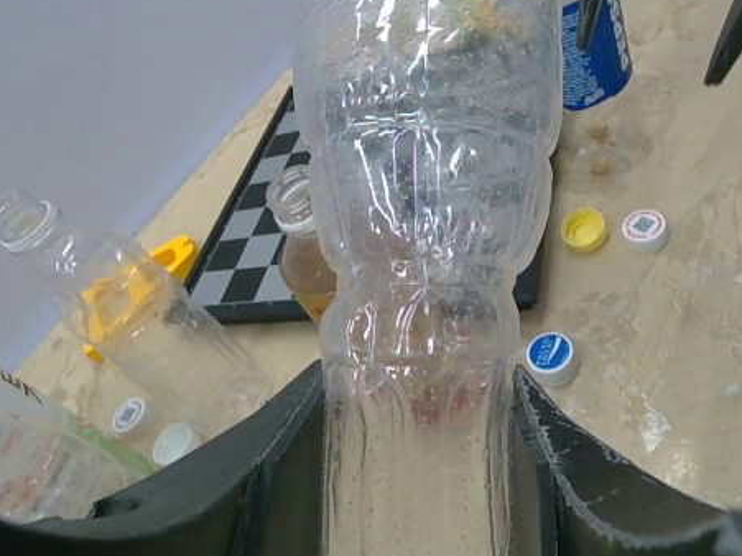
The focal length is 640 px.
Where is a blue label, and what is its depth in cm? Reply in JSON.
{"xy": [596, 71], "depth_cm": 41.7}
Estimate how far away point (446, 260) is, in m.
0.107
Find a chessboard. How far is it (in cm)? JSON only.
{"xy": [234, 280], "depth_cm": 52.6}
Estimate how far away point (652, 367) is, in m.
0.372
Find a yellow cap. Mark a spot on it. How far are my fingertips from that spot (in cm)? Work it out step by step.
Where the fingertips would meet: pixel (419, 376), depth ≈ 14.8 cm
Yellow cap: pixel (584, 232), depth ≈ 44.7 cm
Forward = object depth - fingertip depth = 44.7 - 14.8 = 29.9 cm
Right of the fingertips ≈ 9.9 cm
Down from the fingertips ≈ -5.0 cm
Straight-line distance = sqrt(forward^2 + right^2 + down^2) = sqrt(29.9^2 + 9.9^2 + (-5.0)^2) = 31.9 cm
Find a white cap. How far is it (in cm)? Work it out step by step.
Location: (551, 356)
Edge pixels: (527, 359), (579, 359)
Span in the image = 579 - 527 = 52 px
True span ≈ 3.1 cm
Depth = focal length * true span / span in the image = 640 * 3.1 / 52 = 38.2 cm
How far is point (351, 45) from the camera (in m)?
0.114
